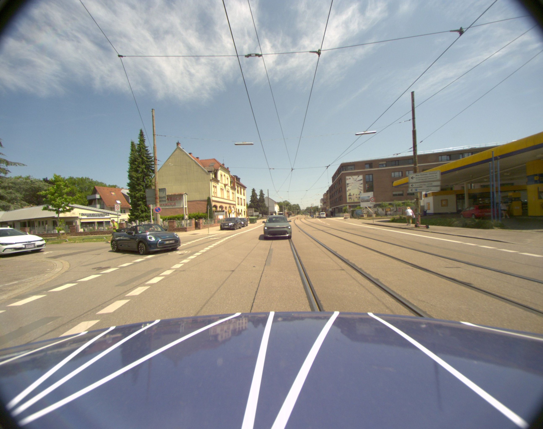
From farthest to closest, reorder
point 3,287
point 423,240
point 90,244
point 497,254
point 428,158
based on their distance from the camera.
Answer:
point 428,158, point 90,244, point 423,240, point 497,254, point 3,287

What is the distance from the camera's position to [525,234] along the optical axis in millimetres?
9596

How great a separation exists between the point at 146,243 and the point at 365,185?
62.8 meters

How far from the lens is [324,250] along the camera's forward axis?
829 cm

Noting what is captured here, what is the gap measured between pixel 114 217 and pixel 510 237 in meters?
41.1

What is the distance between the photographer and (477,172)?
64.6 feet

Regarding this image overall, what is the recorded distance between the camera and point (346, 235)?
13015 mm

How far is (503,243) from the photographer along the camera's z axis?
8.30 m

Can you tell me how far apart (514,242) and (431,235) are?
321 cm

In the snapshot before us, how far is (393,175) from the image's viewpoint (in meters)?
57.6

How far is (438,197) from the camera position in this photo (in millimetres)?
28507

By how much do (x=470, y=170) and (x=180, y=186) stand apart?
138 ft

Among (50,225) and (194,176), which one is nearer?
(50,225)

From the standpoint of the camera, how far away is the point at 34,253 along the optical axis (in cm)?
1059

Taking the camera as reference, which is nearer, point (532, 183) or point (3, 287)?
point (3, 287)

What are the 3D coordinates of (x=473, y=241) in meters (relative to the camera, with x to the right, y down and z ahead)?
(9.65, 1.17, 9.14)

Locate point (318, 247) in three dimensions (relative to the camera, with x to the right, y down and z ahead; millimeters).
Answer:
(2205, 1478, 9054)

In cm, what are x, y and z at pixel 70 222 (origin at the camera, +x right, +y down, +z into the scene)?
(-2700, 85, 2546)

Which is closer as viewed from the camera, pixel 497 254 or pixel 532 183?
pixel 497 254

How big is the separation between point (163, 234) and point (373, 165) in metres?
63.7

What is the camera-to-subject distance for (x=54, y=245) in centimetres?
1520

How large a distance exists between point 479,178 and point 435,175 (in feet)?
55.2

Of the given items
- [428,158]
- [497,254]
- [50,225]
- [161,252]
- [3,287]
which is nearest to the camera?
[3,287]
